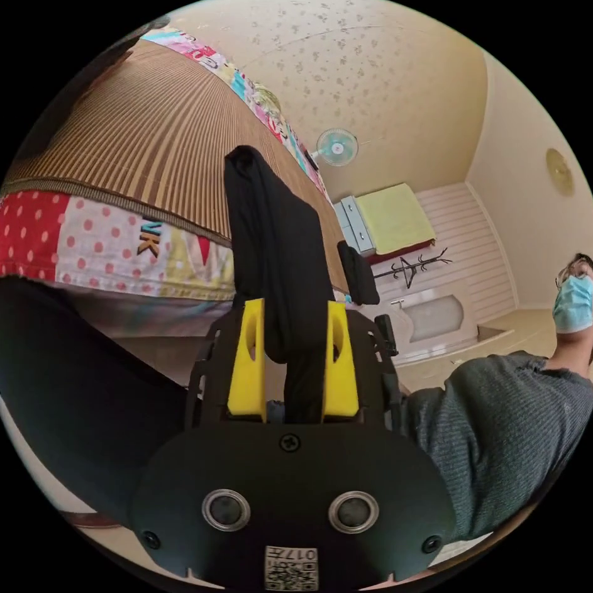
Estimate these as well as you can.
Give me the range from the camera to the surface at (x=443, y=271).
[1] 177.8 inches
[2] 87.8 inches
2
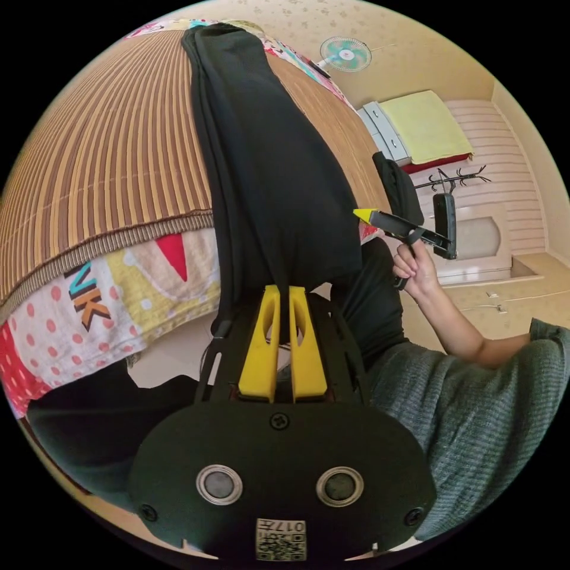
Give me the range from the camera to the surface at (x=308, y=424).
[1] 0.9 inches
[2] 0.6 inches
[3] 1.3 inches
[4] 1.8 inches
4
